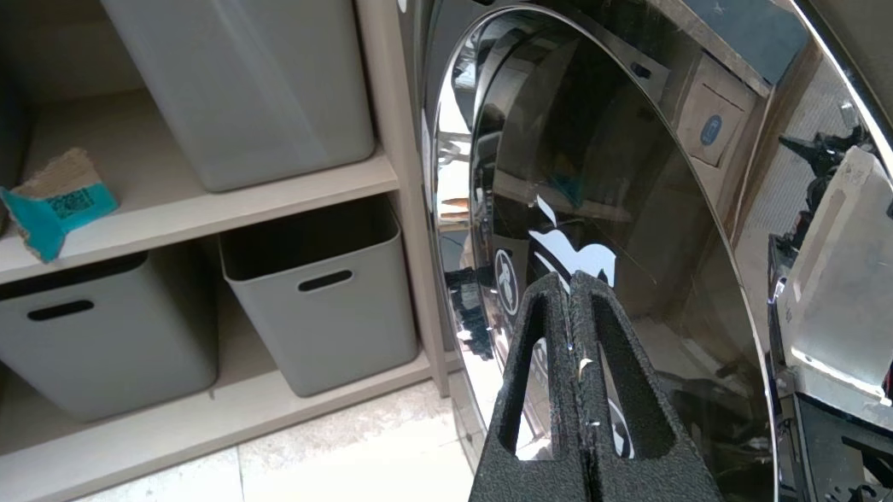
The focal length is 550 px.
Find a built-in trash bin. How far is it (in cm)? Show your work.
Position in the image: (312, 287)
Opposite edges: (249, 318), (406, 279)
Size in pixels = √((406 − 249)² + (318 − 279)²) = 162 px
True size ≈ 23.6 cm
Distance from the camera = focal length × true size ÷ size in pixels = 550 × 23.6 ÷ 162 = 80.1 cm
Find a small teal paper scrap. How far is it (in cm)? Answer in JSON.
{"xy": [61, 199], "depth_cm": 65.2}
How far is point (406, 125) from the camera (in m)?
0.642
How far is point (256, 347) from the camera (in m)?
1.048
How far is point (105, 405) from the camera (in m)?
0.917
